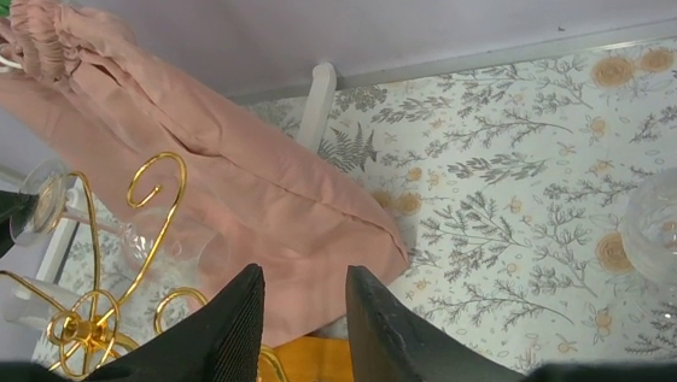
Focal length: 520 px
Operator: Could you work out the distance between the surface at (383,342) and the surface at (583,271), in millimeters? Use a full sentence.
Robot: The straight-line distance between the surface at (383,342) and the surface at (583,271) is 474 mm.
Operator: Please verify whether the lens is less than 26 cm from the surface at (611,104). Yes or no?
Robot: No.
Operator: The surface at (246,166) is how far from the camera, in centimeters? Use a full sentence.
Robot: The depth of the surface at (246,166) is 41.7 cm.
